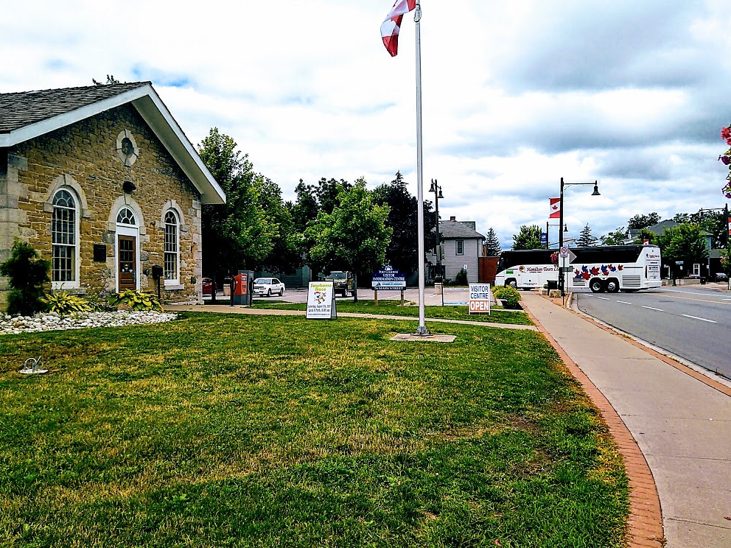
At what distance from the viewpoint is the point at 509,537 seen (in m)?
3.41

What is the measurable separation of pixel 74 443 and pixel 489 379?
5179mm

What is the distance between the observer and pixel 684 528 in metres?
3.67

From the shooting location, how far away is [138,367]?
871 centimetres

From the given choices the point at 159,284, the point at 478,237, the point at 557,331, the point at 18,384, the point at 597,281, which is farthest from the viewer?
the point at 478,237

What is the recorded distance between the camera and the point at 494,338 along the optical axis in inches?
501

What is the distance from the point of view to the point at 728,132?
4.83m

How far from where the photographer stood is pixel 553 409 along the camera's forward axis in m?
6.50

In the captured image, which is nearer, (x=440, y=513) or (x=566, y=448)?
(x=440, y=513)

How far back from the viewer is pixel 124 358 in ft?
30.9

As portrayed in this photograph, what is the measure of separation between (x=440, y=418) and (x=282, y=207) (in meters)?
54.6

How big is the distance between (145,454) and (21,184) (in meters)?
11.7

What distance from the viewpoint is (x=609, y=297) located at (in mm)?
37187

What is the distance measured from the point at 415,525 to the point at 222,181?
24.3 m

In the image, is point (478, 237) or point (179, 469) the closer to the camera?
point (179, 469)

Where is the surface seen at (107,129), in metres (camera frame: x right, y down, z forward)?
(-7.71, -4.34, 17.20)

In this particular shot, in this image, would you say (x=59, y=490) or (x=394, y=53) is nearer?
(x=59, y=490)

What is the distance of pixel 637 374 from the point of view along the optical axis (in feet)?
29.8

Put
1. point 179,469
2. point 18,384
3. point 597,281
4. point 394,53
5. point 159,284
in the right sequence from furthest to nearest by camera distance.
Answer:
point 597,281
point 159,284
point 394,53
point 18,384
point 179,469

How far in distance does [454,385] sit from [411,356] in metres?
2.29

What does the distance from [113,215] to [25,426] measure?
1300 cm

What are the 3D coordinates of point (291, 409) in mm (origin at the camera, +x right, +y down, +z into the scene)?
(-802, 1474, 6228)

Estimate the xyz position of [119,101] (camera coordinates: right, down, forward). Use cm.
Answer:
(-708, -496, 1649)
